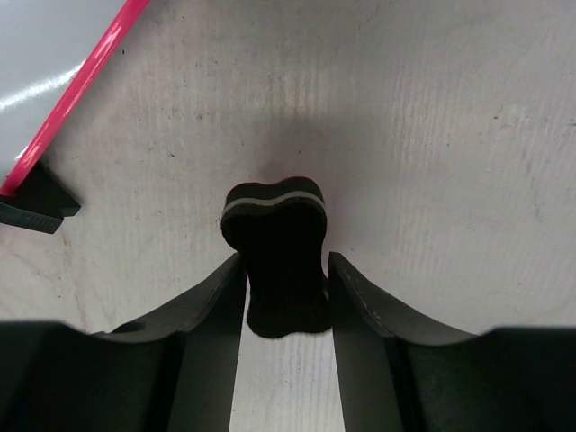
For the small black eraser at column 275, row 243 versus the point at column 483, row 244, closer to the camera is the small black eraser at column 275, row 243.
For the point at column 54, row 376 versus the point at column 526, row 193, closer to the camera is the point at column 54, row 376.
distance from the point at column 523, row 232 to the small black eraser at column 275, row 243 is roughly 116 millimeters
